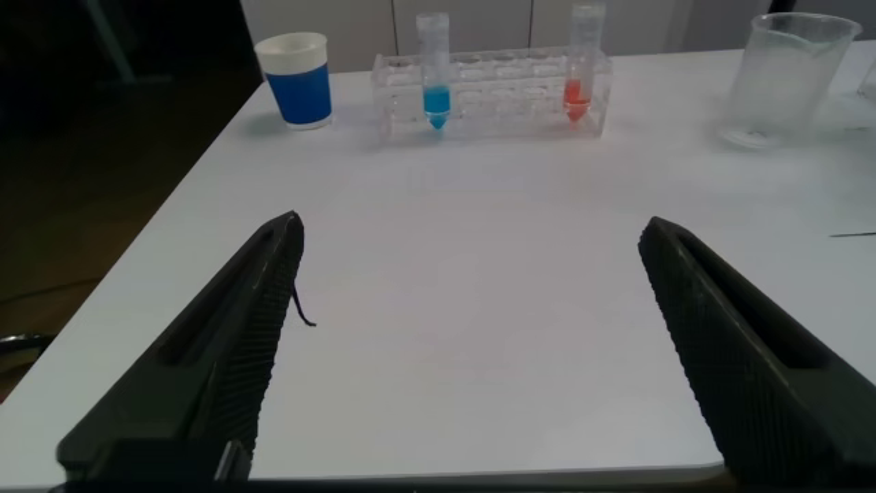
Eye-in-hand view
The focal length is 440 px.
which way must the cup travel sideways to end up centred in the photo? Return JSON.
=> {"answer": "right"}
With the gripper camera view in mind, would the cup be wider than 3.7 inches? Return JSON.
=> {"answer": false}
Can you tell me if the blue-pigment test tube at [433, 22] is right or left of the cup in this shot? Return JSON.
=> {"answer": "right"}
